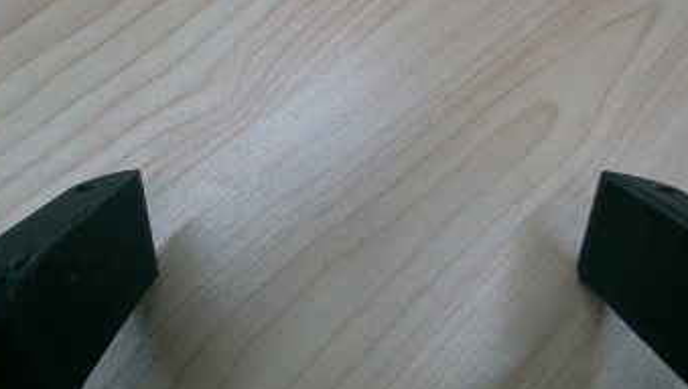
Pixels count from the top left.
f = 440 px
Which is nearest the camera out of the spot at column 183, row 288 and the spot at column 567, row 7?
the spot at column 183, row 288
Which of these is closer to the viewer: the spot at column 157, row 69 or the spot at column 252, row 296?
the spot at column 252, row 296
From the camera, how far is the spot at column 364, row 339?
9 cm
What's the z-distance of the spot at column 45, row 114 from the camera?
11 cm
what depth is the spot at column 341, row 88 at
11 cm
What's the straight distance from the spot at column 341, row 88 over to the spot at column 45, row 114?
7 cm
The spot at column 252, row 296 is how far from the spot at column 567, row 7?
12 cm
